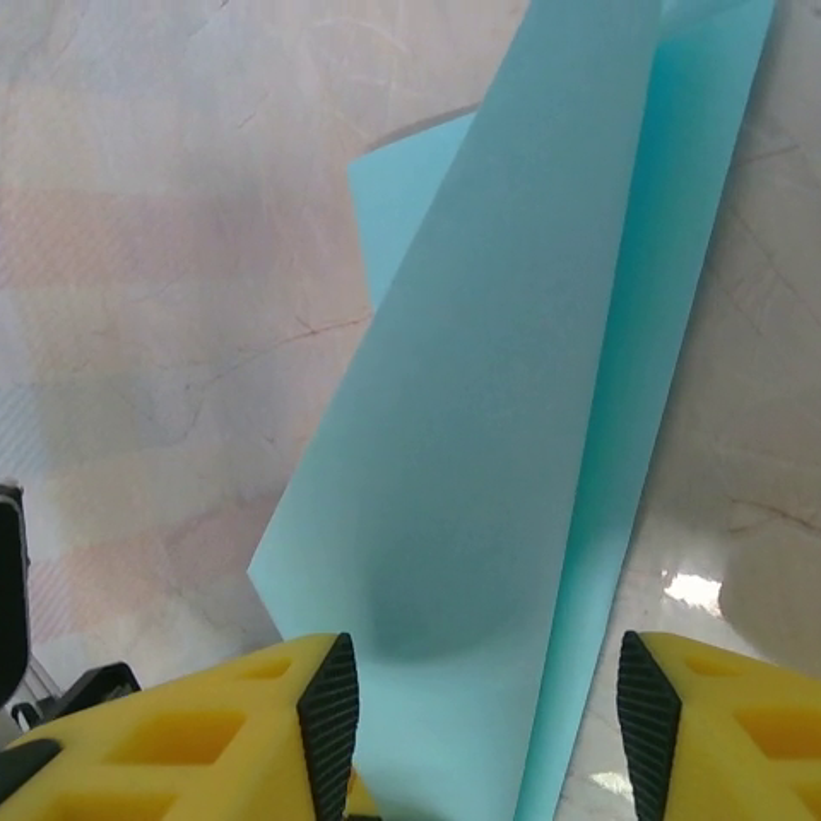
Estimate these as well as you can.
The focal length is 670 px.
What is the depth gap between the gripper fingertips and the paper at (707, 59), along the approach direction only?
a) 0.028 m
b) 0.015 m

a

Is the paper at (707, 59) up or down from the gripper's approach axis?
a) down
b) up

b

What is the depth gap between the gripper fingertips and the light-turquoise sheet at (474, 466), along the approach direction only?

0.015 m

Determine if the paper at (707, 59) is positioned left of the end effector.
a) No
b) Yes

a

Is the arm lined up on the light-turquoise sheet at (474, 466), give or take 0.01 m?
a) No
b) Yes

a

